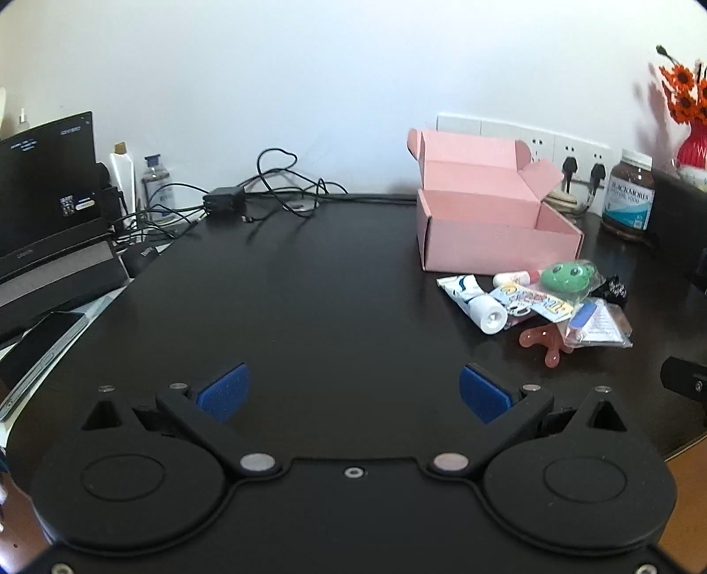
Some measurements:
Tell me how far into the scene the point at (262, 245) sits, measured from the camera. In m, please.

Approx. 0.389 m.

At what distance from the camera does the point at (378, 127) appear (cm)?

Approx. 56.3 cm.

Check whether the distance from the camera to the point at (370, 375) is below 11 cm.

No.

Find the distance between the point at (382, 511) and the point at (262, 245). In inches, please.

Approx. 14.7 in.

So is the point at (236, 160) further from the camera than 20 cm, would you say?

Yes.

